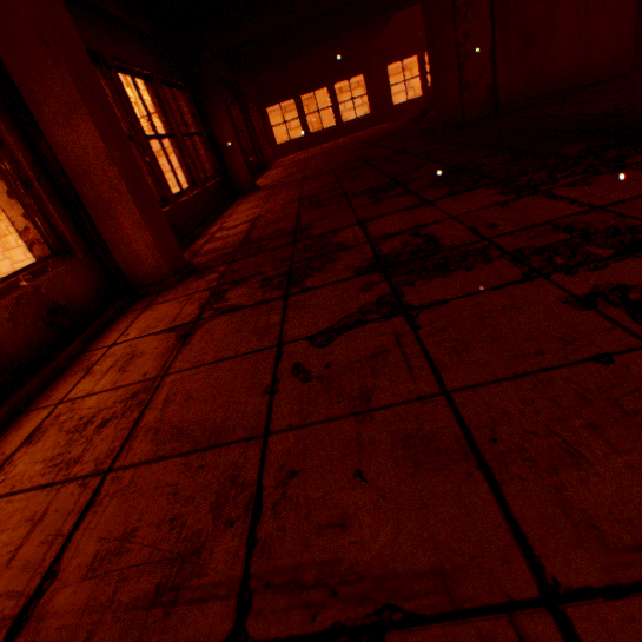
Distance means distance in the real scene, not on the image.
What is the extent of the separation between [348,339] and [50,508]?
3.77 ft

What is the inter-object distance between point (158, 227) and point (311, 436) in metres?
2.54

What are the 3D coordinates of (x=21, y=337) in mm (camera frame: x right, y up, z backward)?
(-1674, -97, -2072)

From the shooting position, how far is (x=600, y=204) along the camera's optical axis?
2015 millimetres

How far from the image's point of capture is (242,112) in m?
11.3

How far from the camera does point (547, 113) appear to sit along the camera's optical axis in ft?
17.5

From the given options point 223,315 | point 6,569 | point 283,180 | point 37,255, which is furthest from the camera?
point 283,180

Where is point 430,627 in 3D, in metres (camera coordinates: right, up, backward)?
(0.18, -0.52, -0.62)

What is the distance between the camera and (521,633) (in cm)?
58

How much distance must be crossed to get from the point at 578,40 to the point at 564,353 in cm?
815

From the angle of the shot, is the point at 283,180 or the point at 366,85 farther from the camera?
the point at 366,85

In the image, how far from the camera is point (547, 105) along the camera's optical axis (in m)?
6.10

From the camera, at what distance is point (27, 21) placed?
2.31 meters

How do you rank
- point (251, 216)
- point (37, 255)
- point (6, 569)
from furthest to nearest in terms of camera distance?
point (251, 216), point (37, 255), point (6, 569)

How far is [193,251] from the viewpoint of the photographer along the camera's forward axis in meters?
4.11

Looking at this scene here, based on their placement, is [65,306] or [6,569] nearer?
[6,569]

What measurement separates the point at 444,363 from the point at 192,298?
6.33 feet

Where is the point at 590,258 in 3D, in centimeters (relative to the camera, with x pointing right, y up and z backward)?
(108, 25, -155)

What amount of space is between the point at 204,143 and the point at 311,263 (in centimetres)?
557

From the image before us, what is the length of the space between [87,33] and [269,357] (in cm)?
419

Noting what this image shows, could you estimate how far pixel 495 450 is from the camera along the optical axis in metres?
0.88

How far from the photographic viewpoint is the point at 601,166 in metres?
2.57

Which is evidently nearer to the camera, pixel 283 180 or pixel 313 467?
pixel 313 467
